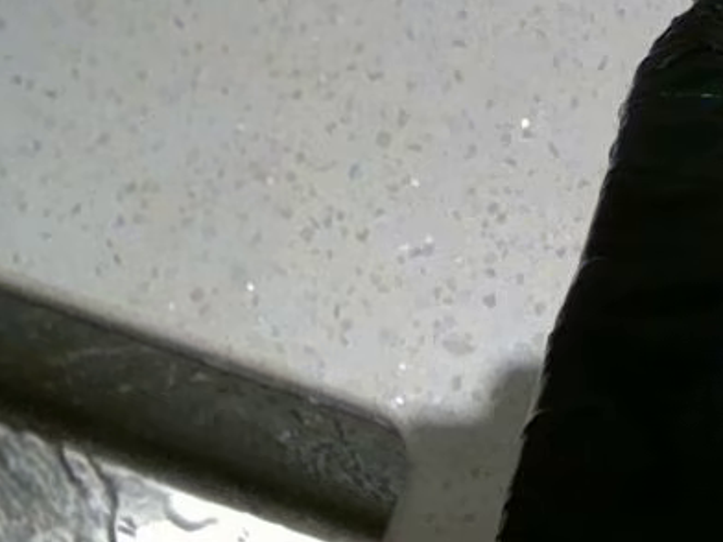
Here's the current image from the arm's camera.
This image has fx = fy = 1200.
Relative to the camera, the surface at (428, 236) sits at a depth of 353 mm.
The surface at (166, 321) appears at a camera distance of 356 mm.
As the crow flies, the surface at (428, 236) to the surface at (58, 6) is 139 mm.
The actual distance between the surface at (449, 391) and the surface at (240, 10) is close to 138 mm.
